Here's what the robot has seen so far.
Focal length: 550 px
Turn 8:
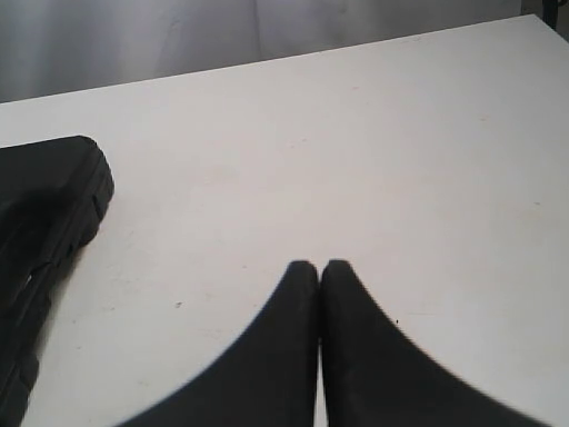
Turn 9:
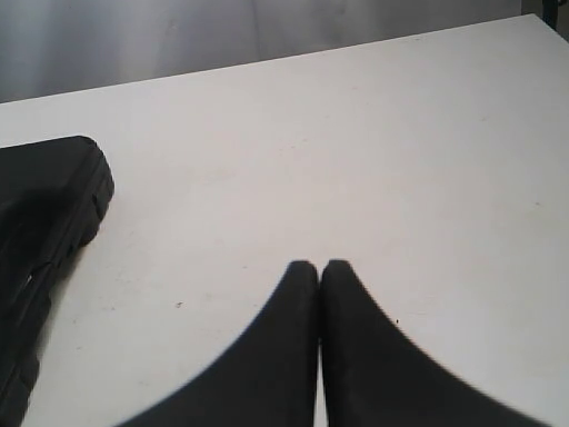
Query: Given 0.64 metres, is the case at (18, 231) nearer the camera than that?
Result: yes
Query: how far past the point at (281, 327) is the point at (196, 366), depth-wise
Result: approx. 0.249 metres
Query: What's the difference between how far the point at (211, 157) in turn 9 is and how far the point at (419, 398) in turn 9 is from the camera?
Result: approx. 0.450 metres
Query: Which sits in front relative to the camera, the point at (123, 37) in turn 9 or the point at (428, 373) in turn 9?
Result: the point at (428, 373) in turn 9
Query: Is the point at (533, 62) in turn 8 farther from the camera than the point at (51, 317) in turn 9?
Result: yes
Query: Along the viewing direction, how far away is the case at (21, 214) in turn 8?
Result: approx. 0.410 metres
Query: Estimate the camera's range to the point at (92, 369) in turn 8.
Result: approx. 0.348 metres
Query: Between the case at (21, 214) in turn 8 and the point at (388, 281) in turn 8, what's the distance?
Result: approx. 0.267 metres
